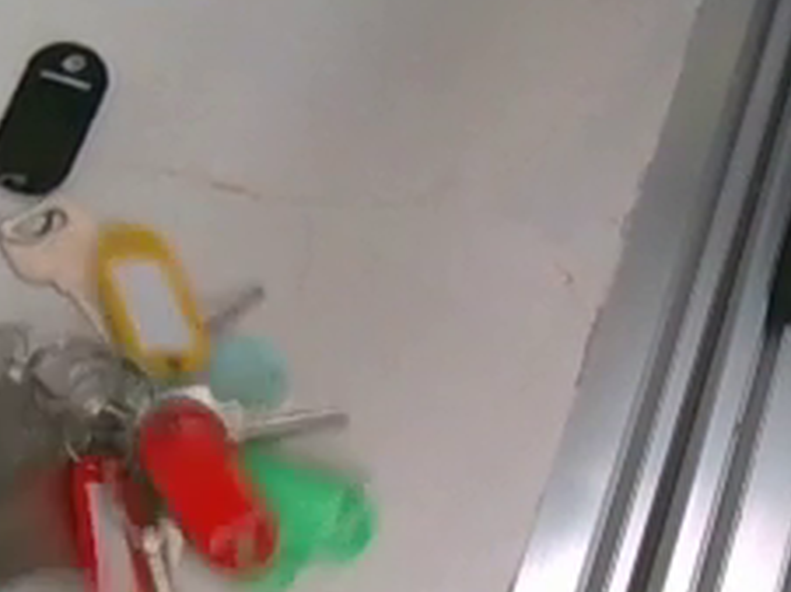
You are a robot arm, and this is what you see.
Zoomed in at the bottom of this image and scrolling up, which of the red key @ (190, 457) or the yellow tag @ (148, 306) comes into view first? The red key
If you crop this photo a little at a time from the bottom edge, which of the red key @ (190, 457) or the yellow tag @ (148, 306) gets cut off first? The red key
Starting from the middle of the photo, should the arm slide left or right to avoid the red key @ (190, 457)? Right
